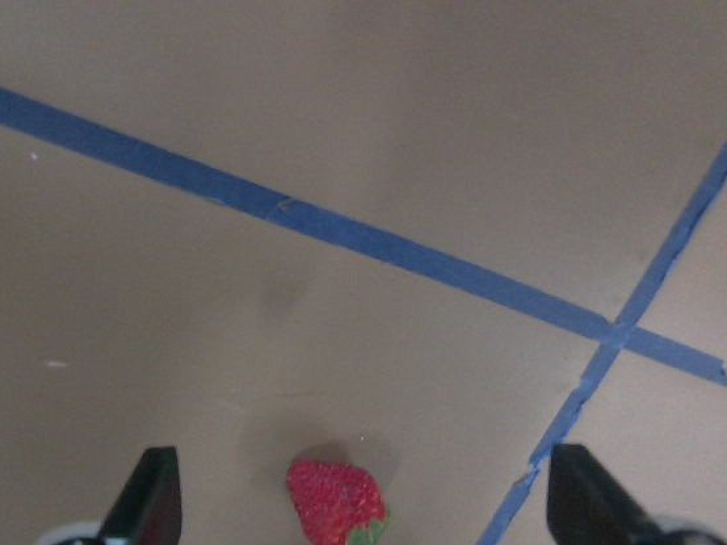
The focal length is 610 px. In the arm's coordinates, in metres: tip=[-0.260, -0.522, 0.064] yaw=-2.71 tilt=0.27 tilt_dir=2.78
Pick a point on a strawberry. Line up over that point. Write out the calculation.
Strawberry: pixel (343, 512)
Going straight down, the gripper lands at: (321, 359)
Offset right in the picture ~ 0.002 m
Offset up in the picture ~ -0.044 m
Picture right, in the arm's axes = (cos(yaw), sin(yaw)) = (cos(-2.71), sin(-2.71)) = (-0.908, -0.418)
Picture up, in the arm's axes = (-sin(yaw), cos(yaw)) = (0.418, -0.908)
Move = offset right * picture right + offset up * picture up = 0.002 * (-0.908, -0.418) + (-0.044) * (0.418, -0.908) = (-0.020, 0.039) m
Goal = tip + move = (-0.260, -0.522) + (-0.020, 0.039) = (-0.280, -0.483) m
Length of the move = sqrt((-0.020)**2 + 0.039**2) = 0.044 m
Lined up before the move (within 0.02 m)? 0.044 >= 0.02, so no
